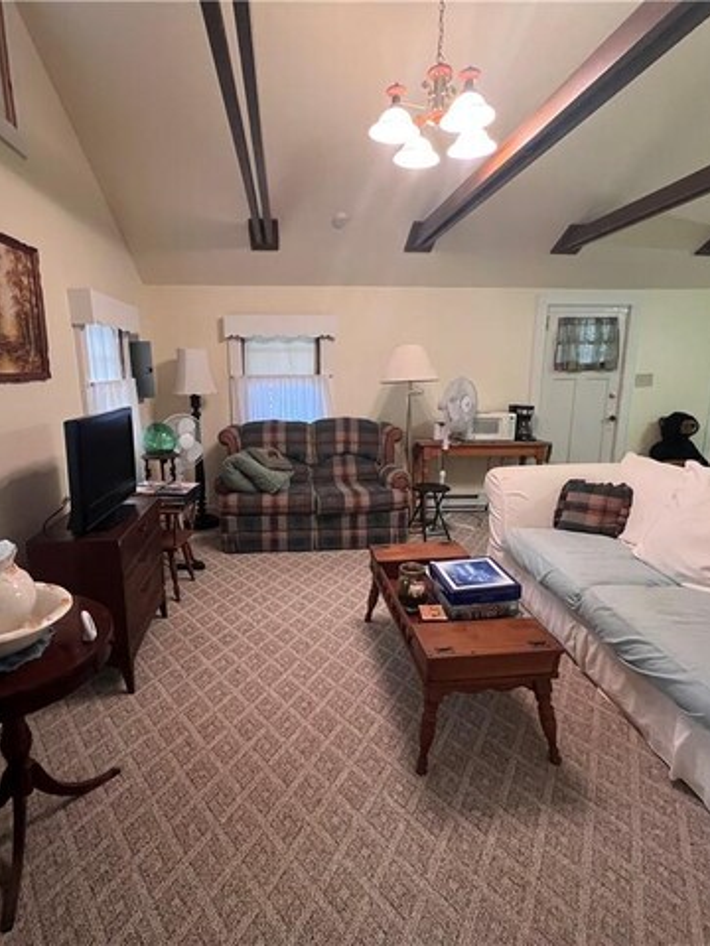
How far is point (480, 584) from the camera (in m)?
1.932
